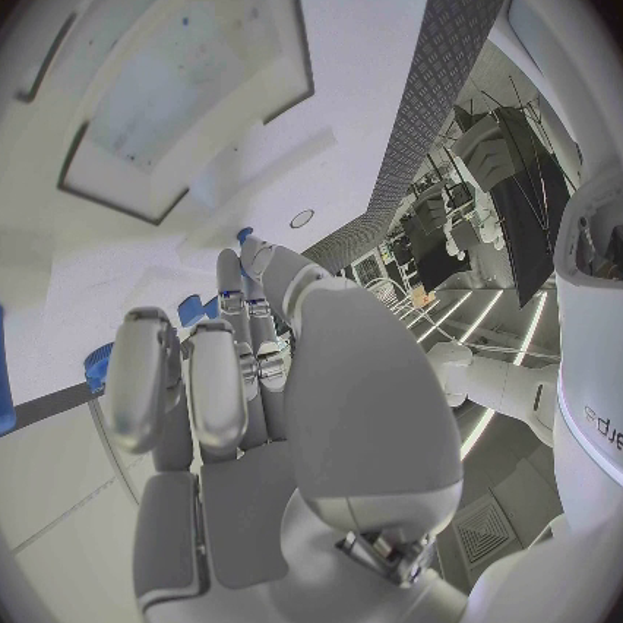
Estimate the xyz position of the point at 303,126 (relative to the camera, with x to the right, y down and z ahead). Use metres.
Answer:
(-0.003, -0.073, 0.081)

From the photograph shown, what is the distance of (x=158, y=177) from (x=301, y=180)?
0.092 meters

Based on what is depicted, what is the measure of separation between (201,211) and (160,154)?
52mm

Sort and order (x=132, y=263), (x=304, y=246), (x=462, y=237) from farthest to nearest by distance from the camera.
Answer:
1. (x=462, y=237)
2. (x=304, y=246)
3. (x=132, y=263)

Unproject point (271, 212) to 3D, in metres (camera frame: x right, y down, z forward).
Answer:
(-0.028, -0.056, 0.132)

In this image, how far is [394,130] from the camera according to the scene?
0.122m

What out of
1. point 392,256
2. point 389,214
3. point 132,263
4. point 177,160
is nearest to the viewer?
point 177,160

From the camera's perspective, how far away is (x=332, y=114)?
0.275 ft

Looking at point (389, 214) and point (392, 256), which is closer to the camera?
point (389, 214)

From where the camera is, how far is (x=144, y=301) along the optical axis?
119 millimetres

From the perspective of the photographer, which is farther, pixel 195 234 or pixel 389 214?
pixel 389 214

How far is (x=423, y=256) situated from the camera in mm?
2744

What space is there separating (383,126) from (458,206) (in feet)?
8.548

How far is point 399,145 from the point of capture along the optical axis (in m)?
0.143

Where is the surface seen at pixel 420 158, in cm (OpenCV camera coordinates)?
(12.6, -14.1, 18.2)

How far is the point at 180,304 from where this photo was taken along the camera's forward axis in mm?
160

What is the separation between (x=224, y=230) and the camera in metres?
0.117

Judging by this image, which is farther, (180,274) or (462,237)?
(462,237)

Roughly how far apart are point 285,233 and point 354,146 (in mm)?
85

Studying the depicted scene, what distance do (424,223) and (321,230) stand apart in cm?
216.6

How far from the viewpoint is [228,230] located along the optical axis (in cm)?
11.9

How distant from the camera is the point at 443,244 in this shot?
8.761 ft

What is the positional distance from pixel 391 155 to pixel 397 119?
0.044 meters
